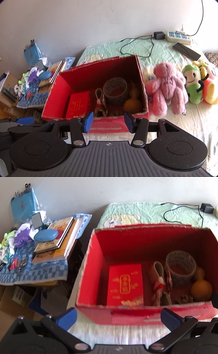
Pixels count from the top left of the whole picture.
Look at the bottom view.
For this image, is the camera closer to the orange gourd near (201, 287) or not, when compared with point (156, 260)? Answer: yes
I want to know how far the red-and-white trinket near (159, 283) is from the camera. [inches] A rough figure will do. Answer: 9
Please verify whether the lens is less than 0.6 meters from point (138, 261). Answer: yes
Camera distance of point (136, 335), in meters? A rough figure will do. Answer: 0.21
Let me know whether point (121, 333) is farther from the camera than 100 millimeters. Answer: yes
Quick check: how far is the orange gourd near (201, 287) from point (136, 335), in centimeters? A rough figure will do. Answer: 16
